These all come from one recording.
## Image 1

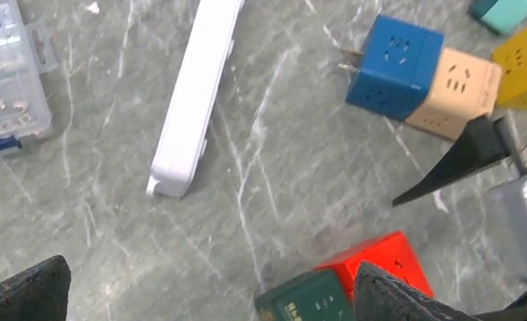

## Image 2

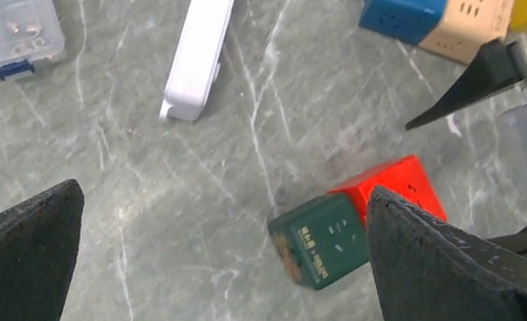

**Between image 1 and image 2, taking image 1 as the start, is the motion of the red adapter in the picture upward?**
yes

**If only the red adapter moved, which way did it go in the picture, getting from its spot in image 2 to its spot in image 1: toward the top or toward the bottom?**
toward the bottom

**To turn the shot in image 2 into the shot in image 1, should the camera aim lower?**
no

